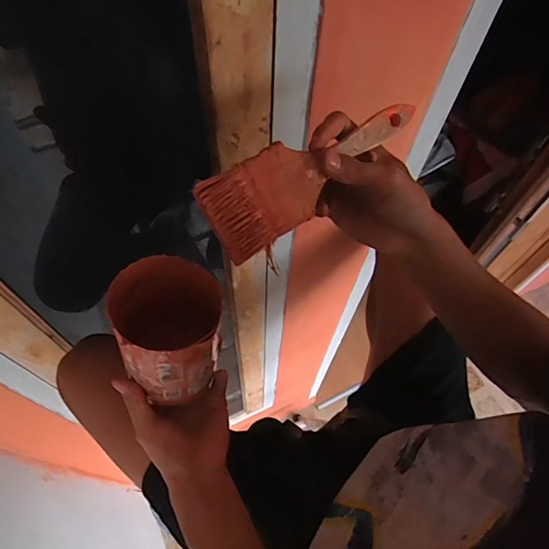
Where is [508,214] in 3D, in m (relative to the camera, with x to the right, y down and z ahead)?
(0.725, -0.186, 1.314)

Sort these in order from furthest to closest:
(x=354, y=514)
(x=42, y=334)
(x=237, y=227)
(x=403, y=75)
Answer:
1. (x=403, y=75)
2. (x=42, y=334)
3. (x=354, y=514)
4. (x=237, y=227)

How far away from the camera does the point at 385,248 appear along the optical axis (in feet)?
1.257

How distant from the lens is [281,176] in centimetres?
32.0

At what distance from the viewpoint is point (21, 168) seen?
0.710m

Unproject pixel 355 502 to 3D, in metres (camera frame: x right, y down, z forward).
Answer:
(0.077, 0.218, 0.405)

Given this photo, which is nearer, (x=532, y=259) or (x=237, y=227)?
(x=237, y=227)

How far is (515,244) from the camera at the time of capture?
189.1 cm

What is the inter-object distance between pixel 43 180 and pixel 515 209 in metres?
1.260

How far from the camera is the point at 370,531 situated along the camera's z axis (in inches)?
13.82

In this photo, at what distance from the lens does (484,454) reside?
11.23 inches

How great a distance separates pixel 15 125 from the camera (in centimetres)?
71.1

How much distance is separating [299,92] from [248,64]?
6.8 cm

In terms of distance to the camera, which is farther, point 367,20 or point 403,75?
point 403,75

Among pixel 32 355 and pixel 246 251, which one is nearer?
pixel 246 251

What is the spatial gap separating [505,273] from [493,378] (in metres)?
1.908

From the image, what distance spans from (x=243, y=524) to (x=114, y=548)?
1.051m

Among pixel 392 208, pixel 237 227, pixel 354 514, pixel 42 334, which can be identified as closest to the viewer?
pixel 237 227

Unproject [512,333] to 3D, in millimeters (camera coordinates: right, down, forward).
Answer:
(229, 57, 408)

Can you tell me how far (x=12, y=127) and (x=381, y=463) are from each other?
741 millimetres

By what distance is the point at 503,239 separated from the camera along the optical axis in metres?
1.396

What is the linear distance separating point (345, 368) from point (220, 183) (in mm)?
1561

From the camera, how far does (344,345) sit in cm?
167.7
